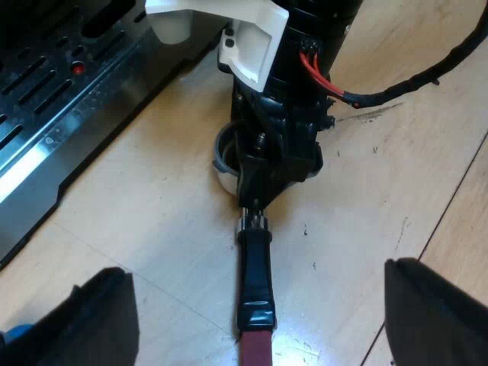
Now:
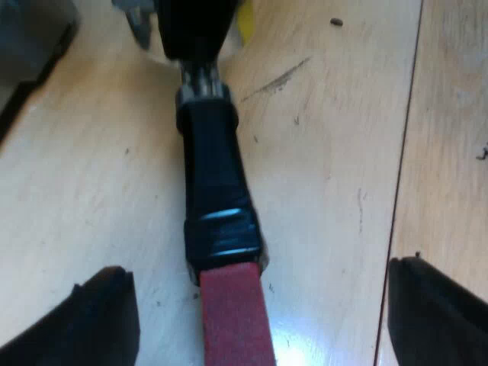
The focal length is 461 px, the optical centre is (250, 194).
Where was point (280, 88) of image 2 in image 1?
[370, 120]
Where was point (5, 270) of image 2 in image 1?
[136, 189]
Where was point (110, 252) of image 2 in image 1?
[209, 201]
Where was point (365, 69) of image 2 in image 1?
[445, 126]
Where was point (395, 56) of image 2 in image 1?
[473, 123]
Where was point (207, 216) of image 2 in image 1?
moved
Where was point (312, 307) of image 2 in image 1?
[340, 289]
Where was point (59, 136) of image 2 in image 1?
[196, 107]
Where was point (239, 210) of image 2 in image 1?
moved
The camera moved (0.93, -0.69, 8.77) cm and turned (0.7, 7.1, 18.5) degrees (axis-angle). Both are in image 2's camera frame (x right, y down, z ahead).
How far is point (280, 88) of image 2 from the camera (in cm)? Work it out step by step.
In image 1: (370, 120)
Lens distortion: small
With the camera's turn undone = (370, 120) rotated by (-0.7, -7.1, -18.5) degrees = (284, 103)
Shift in y = 103 - 88 = 15 px
Pixels from centre = 103 - 194 = -91 px
Depth = (focal length * move down - pixels from centre * move ahead) / shift = (461 * (-0.69) - (-91) * 8.77) / 15 = (-318.09 - (-798.07)) / 15 = 479.98 / 15 = 32.0 cm
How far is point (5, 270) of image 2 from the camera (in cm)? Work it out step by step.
In image 1: (136, 189)
Lens distortion: small
With the camera's turn undone = (136, 189) rotated by (-0.7, -7.1, -18.5) degrees = (80, 242)
Shift in x = 80 - 5 = 75 px
Pixels from centre = 80 - 250 = -170 px
Depth = (focal length * move right - pixels from centre * move ahead) / shift = (461 * 0.93 - (-170) * 8.77) / 75 = (428.73 - (-1490.9)) / 75 = 1919.63 / 75 = 25.6 cm
